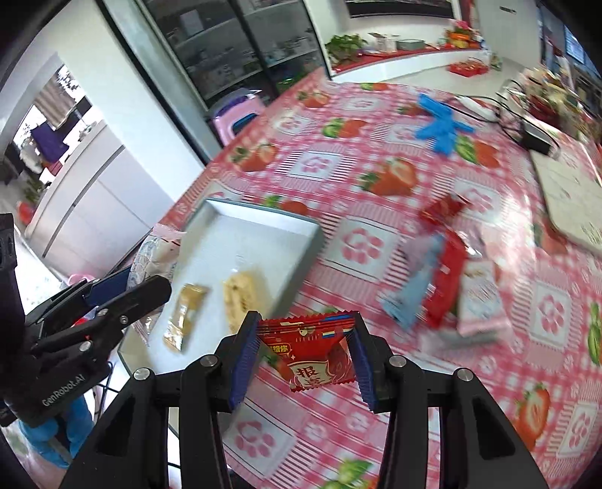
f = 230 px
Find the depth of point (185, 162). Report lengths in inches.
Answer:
About 41.4 inches from the camera.
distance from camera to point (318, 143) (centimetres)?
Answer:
It's 38.0 centimetres away.
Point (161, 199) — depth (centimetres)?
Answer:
The camera is 121.3 centimetres from point (161, 199).
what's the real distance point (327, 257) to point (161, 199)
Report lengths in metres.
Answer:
It's about 1.364 metres.
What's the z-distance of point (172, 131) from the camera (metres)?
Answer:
0.898 metres, roughly.
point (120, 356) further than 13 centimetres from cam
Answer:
Yes
